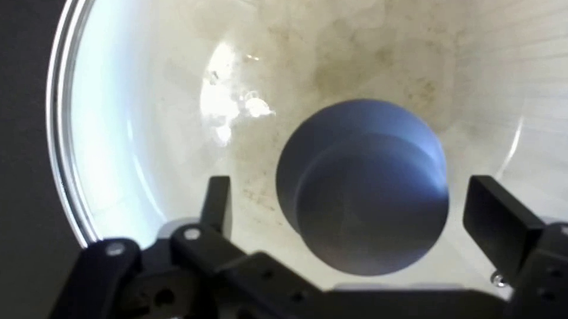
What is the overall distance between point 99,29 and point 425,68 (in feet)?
0.579

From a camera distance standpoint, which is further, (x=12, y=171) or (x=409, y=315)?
(x=12, y=171)

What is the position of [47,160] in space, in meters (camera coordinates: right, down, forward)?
(-0.156, 0.001, 0.282)

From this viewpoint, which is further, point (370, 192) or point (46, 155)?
point (46, 155)

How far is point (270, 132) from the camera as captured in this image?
27.1cm

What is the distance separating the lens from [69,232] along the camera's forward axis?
11.87 inches

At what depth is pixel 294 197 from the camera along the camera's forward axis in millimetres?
155

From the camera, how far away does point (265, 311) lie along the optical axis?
8.3 cm

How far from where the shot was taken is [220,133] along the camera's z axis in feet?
0.891

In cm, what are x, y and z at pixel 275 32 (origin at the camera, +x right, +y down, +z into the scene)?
(-0.5, -7.3, 24.8)

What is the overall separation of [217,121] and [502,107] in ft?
0.557

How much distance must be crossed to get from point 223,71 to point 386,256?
0.499 ft

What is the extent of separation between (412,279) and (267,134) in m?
0.148

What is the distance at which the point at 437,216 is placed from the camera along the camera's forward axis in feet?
0.486

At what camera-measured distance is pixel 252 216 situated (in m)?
0.293

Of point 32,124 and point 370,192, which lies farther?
point 32,124

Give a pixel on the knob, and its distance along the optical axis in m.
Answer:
[363,191], 0.147 m

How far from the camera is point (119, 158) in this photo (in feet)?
0.783
